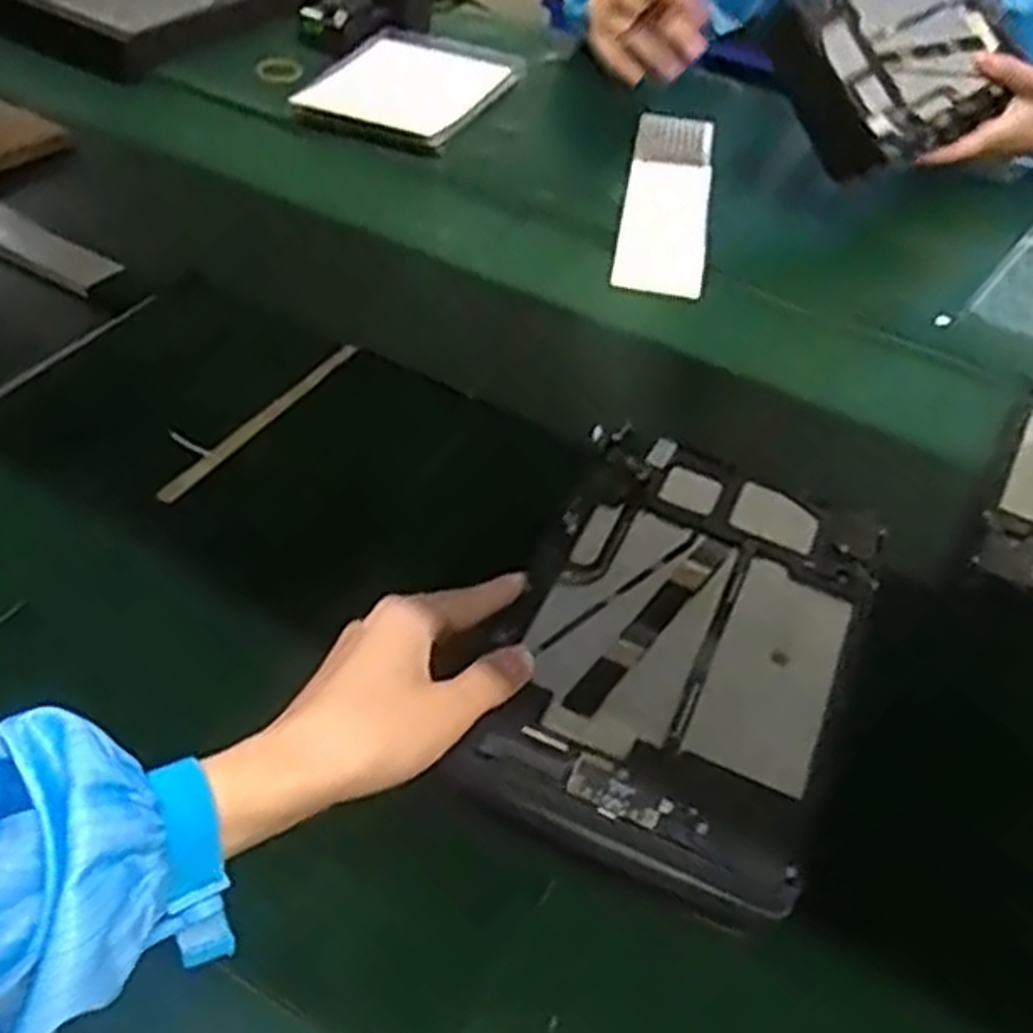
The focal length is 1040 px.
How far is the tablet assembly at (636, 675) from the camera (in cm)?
48.3
